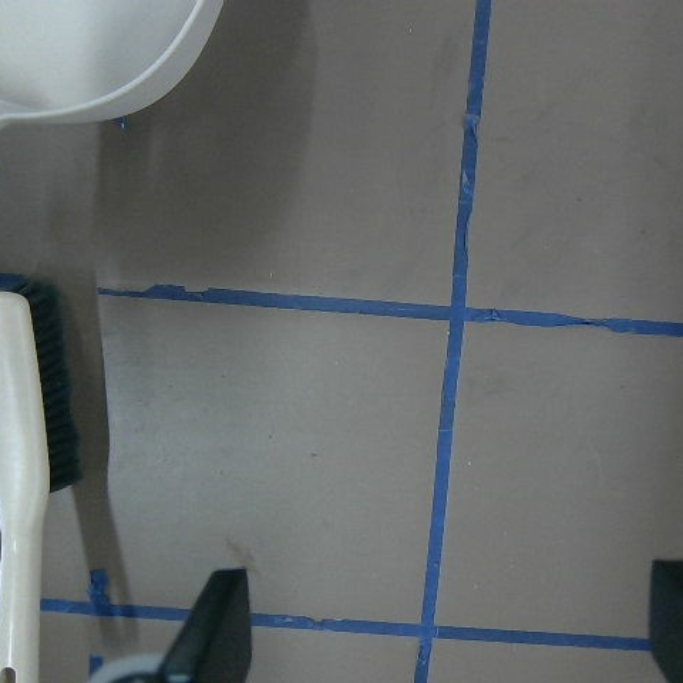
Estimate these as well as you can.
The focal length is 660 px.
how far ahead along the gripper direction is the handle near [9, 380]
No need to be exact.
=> About 25 cm, forward only.
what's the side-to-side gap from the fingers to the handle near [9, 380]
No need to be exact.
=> Something like 25 cm left.
